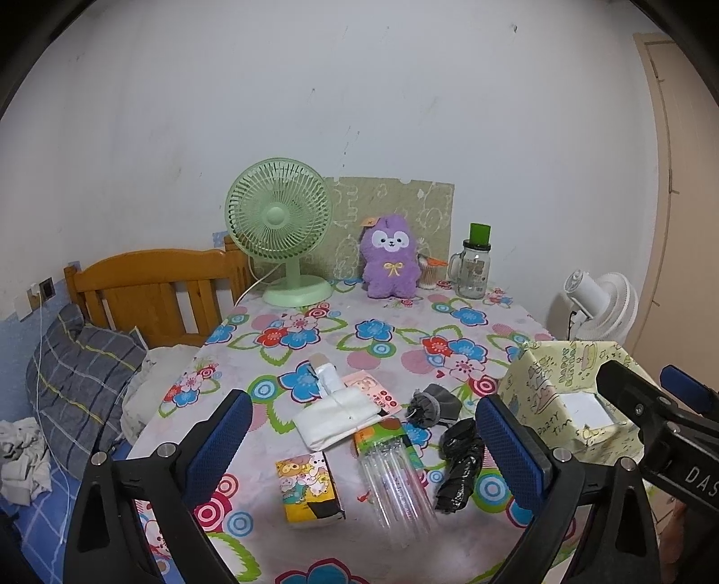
Query: distance from camera to the cartoon-printed tissue pack @ (x=309, y=488)? A rough figure will do.
Result: Close to 21 cm.
Query: How far from the camera would you say the green desk fan @ (x=281, y=225) is? A rough figure will do.
Result: Around 49 cm.
Query: From this vantage point, how far off is the spot at pixel (x=185, y=324)? A rough figure will do.
Result: The camera is 81 cm from the spot at pixel (x=185, y=324).
Query: Estimate the camera's range to the crumpled black bag @ (x=461, y=465). A rough figure will do.
Result: The crumpled black bag @ (x=461, y=465) sits about 21 cm away.
Query: Compute the depth of the grey rolled sock @ (x=434, y=404) in camera coordinates. A rough figure will do.
Result: 29 cm, roughly.
Query: the depth at the purple plush toy @ (x=391, y=258)? A rough figure will do.
Result: The camera is 64 cm from the purple plush toy @ (x=391, y=258).
Query: Camera-to-folded white cloth @ (x=337, y=418) range? A rough figure will do.
Result: 27 cm from the camera.
